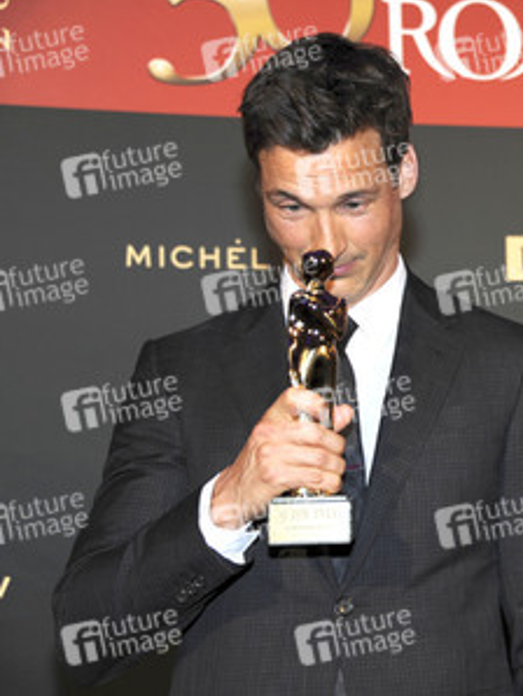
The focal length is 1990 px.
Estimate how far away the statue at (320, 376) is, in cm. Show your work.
Edge pixels: (311, 251), (311, 547)
Physical size ≈ 26.8 cm
Size in pixels = 547 − 251 = 296 px
Depth = focal length × physical size ÷ size in pixels = 1990 × 26.8 ÷ 296 = 180.2 cm
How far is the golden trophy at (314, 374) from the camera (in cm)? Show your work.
Edge pixels: (312, 251), (310, 547)
Physical size ≈ 26.9 cm
Size in pixels = √((312 − 310)² + (547 − 251)²) = 296 px
Depth = focal length × physical size ÷ size in pixels = 1990 × 26.9 ÷ 296 = 180.8 cm
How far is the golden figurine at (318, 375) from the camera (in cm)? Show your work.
Edge pixels: (307, 252), (307, 547)
Physical size ≈ 26.7 cm
Size in pixels = 547 − 252 = 295 px
Depth = focal length × physical size ÷ size in pixels = 1990 × 26.7 ÷ 295 = 180.1 cm
